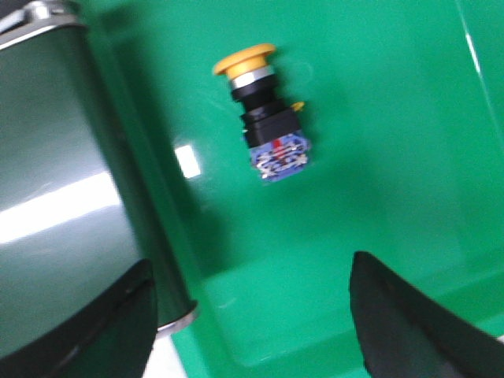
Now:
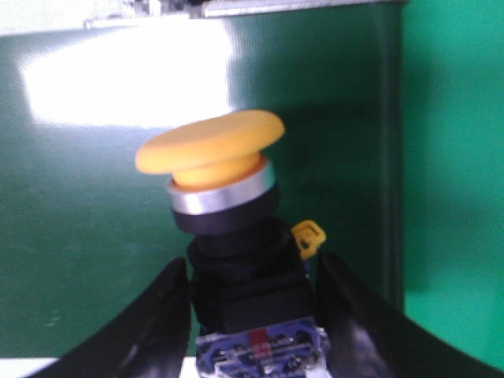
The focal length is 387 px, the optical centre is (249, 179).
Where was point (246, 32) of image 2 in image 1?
out of view
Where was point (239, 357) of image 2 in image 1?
moved
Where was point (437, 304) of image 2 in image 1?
[262, 269]
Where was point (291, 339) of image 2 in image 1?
on the gripper
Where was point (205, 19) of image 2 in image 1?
out of view
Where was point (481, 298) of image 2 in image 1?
[297, 251]
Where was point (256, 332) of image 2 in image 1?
moved
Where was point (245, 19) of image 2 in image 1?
out of view
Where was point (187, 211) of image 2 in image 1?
moved
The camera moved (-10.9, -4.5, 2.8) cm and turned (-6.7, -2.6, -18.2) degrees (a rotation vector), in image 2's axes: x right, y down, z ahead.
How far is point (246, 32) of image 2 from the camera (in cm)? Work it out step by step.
Same point in image 1: out of view, so can't triangulate
Estimated depth ≈ 15.5 cm
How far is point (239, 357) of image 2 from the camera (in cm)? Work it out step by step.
Same point in image 1: it moved, so can't triangulate
Estimated depth ≈ 9.6 cm
